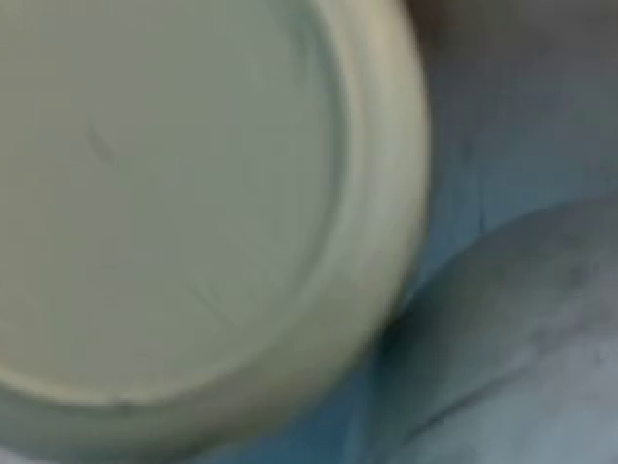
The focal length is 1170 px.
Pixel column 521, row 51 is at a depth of 25 centimetres.
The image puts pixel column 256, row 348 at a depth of 11 centimetres.
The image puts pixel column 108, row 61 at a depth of 11 centimetres.
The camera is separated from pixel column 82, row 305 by 11 centimetres.
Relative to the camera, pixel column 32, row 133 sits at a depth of 11 centimetres.
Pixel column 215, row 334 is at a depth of 11 centimetres.
